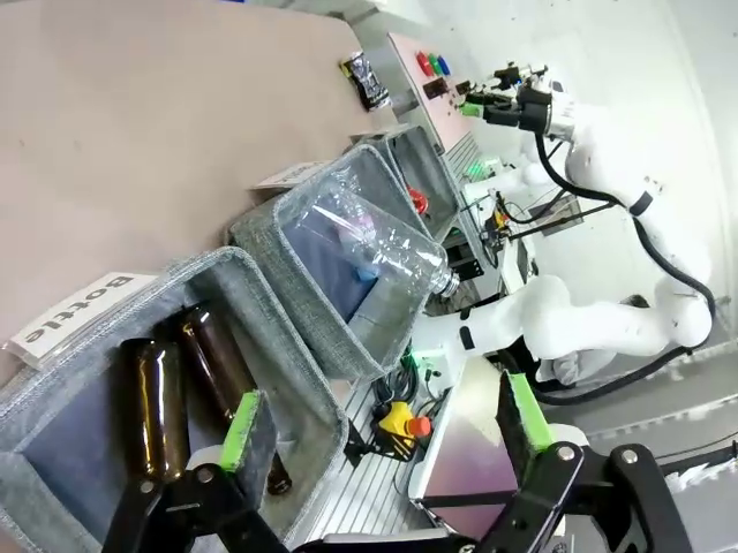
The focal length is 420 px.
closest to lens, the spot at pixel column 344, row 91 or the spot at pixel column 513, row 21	the spot at pixel column 344, row 91
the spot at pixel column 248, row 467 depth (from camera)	107 mm
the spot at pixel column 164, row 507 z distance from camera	84 mm
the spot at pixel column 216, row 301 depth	376 mm
